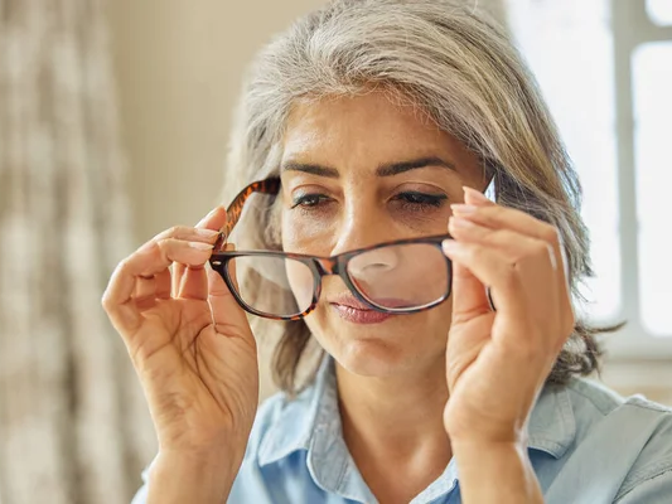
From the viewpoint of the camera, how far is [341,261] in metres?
1.16

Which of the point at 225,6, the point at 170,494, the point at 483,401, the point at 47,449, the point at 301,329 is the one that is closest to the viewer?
the point at 483,401

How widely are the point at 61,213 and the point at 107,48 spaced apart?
1.75 ft

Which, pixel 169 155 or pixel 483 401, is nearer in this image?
pixel 483 401

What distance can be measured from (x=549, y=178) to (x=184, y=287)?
0.57 m

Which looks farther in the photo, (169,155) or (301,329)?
(169,155)

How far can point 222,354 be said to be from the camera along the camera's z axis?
131cm

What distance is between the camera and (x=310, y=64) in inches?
53.5

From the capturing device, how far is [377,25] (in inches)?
51.2

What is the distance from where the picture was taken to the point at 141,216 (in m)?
2.90

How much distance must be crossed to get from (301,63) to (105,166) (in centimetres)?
134

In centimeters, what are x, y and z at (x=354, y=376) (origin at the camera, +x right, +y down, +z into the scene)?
(3, 21, 147)

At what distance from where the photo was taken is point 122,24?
9.37 feet

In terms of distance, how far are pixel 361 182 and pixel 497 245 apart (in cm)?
32

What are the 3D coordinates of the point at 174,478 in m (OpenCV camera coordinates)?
(-0.22, 0.31, 1.21)

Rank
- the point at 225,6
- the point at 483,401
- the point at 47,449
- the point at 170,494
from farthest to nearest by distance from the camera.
1. the point at 225,6
2. the point at 47,449
3. the point at 170,494
4. the point at 483,401

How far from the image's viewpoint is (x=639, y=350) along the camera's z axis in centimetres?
319

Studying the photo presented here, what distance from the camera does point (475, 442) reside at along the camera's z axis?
40.5 inches

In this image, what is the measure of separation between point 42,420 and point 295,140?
1380mm

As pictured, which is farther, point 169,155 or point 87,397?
point 169,155

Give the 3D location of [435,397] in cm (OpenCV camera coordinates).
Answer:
(16, 23, 142)

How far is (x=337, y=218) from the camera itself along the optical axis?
1297 millimetres

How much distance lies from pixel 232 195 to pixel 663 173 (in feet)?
6.91
